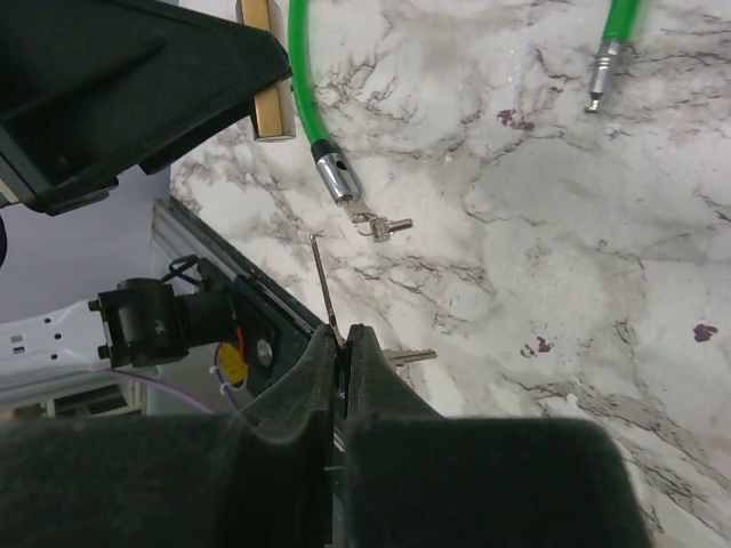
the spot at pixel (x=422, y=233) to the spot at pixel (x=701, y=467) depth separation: 10.9 centimetres
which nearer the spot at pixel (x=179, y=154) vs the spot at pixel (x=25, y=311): the spot at pixel (x=179, y=154)
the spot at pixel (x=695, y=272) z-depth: 20.3 centimetres
